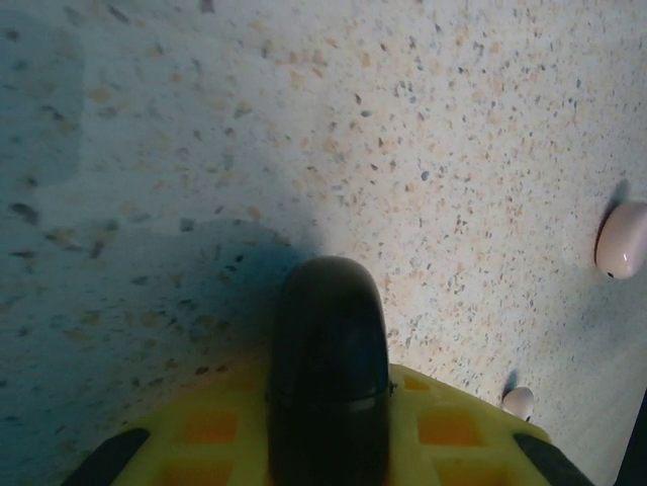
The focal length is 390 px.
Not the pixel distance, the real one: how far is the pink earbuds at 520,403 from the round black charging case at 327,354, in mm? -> 179 millimetres
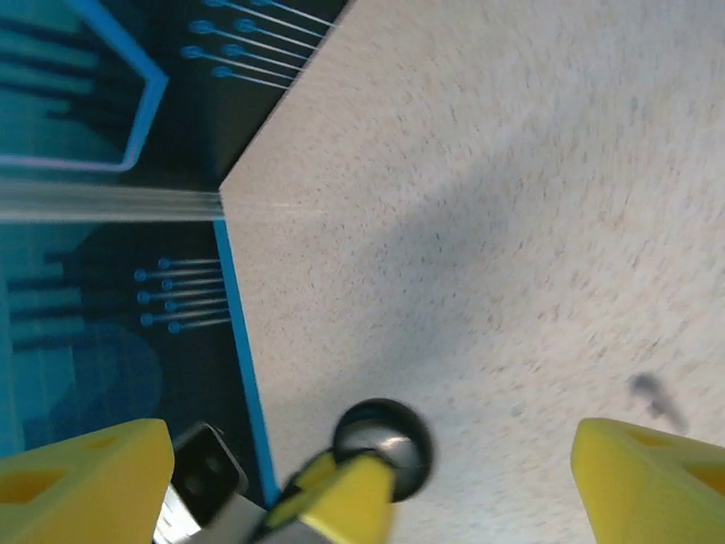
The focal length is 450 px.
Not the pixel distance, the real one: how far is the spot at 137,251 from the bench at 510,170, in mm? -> 627 millimetres
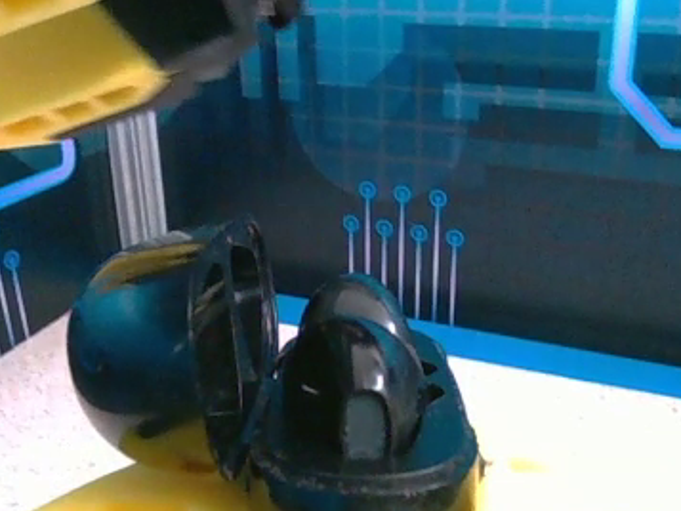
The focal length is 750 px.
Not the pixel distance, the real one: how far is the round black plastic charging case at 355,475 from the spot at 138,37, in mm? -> 128 millimetres
